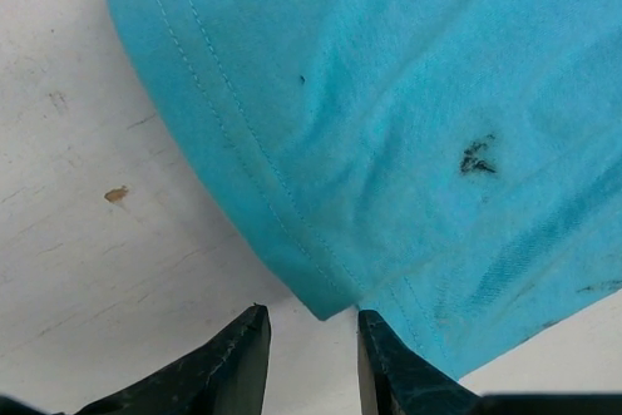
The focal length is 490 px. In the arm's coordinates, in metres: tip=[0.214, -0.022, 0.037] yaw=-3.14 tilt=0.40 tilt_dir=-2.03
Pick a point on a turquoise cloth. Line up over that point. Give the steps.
Turquoise cloth: at (457, 147)
Spot straight below the gripper: (306, 299)
Error right in the image ≈ 0.042 m
Error up in the image ≈ 0.050 m
Image right, in the arm's axes = (cos(yaw), sin(yaw)) = (cos(-3.14), sin(-3.14)) = (-1.000, -0.002)
Image up, in the arm's axes = (-sin(yaw), cos(yaw)) = (0.002, -1.000)
Move = error right × image right + error up × image up = 0.042 × (-1.000, -0.002) + 0.050 × (0.002, -1.000) = (-0.042, -0.050) m
New position = tip + move = (0.214, -0.022) + (-0.042, -0.050) = (0.172, -0.072) m
Distance to move = √((-0.042)² + (-0.050)²) = 0.065 m
Lined up before moving (within 0.02 m)? 0.065 ≥ 0.02, so no
